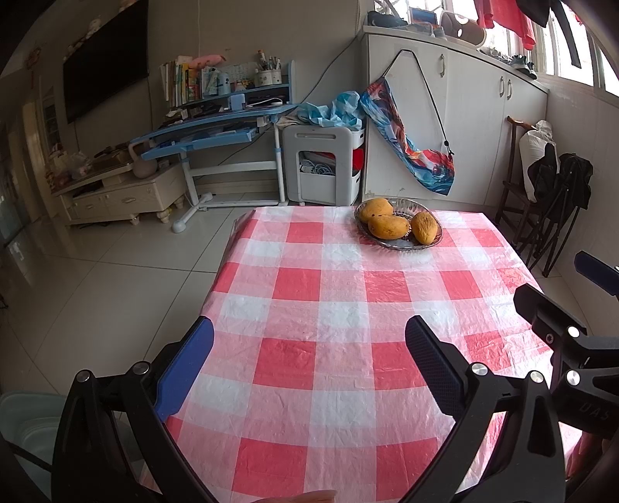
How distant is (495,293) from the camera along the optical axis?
0.256m

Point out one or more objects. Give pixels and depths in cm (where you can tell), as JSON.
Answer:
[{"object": "table", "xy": [341, 294], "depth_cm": 28.1}, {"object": "fruit bowl", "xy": [399, 228], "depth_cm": 33.7}, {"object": "pale tub", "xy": [23, 422]}]

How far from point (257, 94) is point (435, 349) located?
1394 mm

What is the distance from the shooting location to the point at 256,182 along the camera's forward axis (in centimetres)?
147.7

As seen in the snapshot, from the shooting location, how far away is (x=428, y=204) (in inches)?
48.17

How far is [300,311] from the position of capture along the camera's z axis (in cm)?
26.3

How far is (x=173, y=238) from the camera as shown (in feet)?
3.862

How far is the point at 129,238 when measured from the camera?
1212 millimetres

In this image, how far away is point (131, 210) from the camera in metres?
1.244

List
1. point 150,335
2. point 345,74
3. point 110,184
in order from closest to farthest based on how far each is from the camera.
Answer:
point 150,335 < point 345,74 < point 110,184

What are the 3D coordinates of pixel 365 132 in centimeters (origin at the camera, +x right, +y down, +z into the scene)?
(27.9, -57.7, 104.1)

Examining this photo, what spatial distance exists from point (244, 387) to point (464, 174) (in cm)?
140.0

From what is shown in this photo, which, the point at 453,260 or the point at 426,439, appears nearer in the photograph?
the point at 426,439

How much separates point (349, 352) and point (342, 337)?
20 millimetres

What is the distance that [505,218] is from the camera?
1044 millimetres

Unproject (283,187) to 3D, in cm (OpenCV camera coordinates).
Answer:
(-13.1, -35.0, 126.6)

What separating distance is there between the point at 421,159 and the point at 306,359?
1.107m

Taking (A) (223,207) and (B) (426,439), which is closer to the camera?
(B) (426,439)
